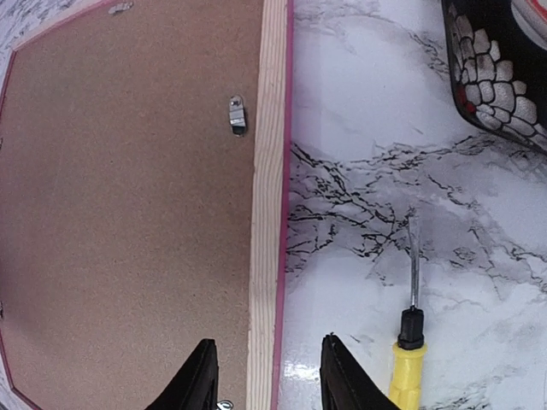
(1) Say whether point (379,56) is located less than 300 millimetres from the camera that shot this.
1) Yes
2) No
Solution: 1
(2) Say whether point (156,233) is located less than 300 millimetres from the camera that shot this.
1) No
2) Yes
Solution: 2
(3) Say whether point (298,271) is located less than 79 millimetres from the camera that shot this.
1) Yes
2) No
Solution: 2
